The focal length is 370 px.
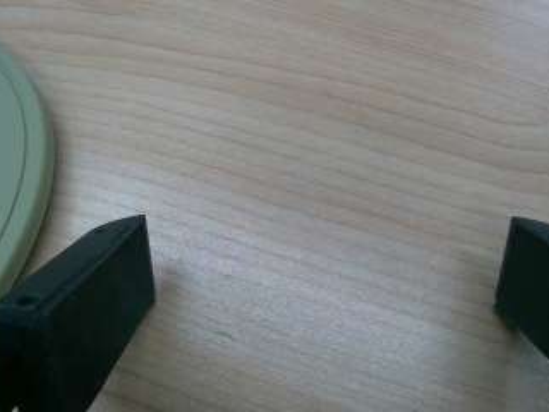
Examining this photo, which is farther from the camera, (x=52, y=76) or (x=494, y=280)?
(x=52, y=76)

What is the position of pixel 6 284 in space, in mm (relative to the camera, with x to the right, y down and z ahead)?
(-67, 20, 96)

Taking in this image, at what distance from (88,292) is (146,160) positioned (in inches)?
2.52

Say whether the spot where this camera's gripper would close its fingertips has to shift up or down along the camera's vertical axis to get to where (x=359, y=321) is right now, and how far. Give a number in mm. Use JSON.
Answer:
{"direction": "down", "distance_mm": 23}

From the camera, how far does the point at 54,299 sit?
0.183 feet

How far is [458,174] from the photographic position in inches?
4.42

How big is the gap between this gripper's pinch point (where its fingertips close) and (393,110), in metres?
0.05

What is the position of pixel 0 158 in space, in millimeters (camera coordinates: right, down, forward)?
(-79, -14, 111)

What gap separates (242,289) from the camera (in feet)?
0.32

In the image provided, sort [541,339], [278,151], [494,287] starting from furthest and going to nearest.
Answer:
[278,151] > [494,287] > [541,339]

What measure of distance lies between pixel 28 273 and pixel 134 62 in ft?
0.27

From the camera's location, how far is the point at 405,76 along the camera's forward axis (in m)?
0.13

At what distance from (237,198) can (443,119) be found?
7.4cm

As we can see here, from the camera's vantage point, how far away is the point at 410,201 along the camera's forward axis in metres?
0.11

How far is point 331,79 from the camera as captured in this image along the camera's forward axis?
13.2 cm

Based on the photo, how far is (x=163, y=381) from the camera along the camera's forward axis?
0.292ft

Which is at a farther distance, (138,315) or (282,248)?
(282,248)

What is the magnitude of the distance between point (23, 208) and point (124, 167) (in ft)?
0.09

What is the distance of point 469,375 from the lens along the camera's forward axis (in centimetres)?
8.6

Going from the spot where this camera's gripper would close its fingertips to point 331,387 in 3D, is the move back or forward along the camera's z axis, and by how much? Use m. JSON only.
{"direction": "back", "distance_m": 0.025}

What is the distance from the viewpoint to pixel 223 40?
0.14 meters

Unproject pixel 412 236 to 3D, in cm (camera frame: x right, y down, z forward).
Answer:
(3.9, 0.8, 10.3)

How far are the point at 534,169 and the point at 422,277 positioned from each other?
0.175 ft

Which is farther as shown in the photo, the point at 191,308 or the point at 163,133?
the point at 163,133

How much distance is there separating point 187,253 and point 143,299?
0.080 feet

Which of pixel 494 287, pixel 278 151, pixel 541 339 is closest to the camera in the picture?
pixel 541 339

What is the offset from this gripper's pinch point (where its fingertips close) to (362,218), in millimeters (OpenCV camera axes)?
(11, -3, -5)
